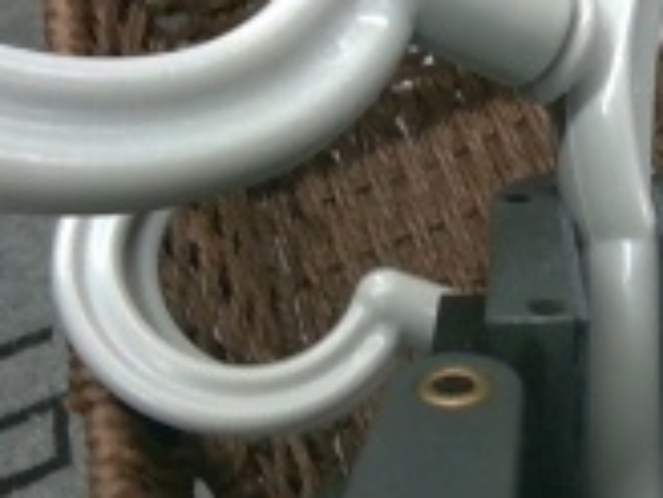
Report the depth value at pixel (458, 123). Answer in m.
0.315
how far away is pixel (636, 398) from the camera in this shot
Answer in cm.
8.3
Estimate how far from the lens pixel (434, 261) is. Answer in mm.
288
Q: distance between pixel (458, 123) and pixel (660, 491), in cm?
24.3
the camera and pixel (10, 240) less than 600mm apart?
nope
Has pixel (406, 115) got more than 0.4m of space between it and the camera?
nope
